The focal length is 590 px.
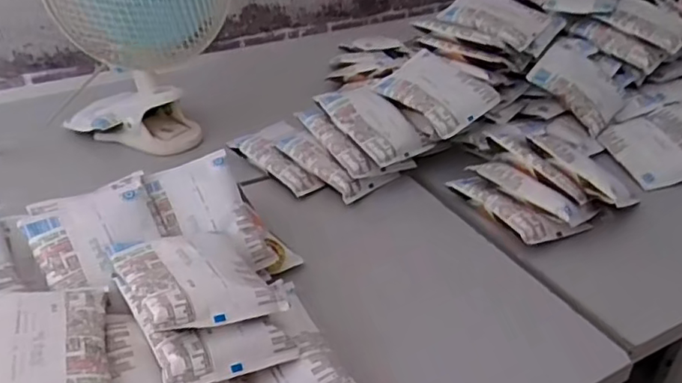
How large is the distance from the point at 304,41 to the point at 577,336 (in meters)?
0.866

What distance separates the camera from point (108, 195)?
0.507 meters

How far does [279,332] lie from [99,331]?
12.0cm

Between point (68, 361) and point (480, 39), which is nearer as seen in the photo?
point (68, 361)

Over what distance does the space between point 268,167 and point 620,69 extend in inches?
21.19

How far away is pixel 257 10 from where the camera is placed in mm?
1273

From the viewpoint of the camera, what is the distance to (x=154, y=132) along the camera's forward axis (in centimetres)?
77.4

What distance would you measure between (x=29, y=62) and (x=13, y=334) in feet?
2.859

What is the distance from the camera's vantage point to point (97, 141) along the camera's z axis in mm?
790

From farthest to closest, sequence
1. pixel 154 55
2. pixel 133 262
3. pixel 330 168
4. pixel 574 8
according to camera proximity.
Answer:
pixel 574 8 → pixel 154 55 → pixel 330 168 → pixel 133 262

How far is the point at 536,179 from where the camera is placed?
63.5 centimetres

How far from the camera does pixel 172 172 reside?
0.558m

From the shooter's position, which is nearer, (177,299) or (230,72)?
(177,299)

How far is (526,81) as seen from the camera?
0.804 m

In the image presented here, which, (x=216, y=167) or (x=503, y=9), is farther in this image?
(x=503, y=9)

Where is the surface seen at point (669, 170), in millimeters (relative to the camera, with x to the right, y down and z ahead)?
(402, -25, 727)

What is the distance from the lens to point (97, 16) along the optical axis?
0.720 m

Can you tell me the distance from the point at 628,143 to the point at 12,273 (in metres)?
0.709

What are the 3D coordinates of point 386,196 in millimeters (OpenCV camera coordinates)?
(51, 6, 673)

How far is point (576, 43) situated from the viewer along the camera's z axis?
0.840 m

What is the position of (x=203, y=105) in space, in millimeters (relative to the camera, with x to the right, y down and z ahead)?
(-253, -159, 1095)

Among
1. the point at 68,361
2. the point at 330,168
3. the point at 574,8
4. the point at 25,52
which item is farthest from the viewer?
the point at 25,52

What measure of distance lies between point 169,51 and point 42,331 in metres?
0.467
